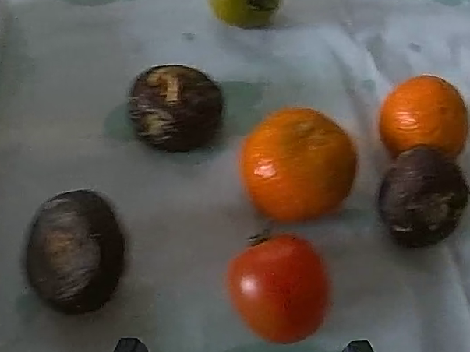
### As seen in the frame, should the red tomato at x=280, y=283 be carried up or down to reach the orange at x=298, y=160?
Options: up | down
up

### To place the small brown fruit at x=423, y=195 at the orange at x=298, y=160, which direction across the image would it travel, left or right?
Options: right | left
left

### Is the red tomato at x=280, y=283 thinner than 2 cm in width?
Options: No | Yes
No

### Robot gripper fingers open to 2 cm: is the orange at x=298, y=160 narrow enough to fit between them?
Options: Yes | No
No

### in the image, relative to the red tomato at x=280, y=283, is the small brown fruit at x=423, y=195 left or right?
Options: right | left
right

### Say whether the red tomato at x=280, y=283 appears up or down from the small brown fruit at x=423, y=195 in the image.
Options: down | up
down

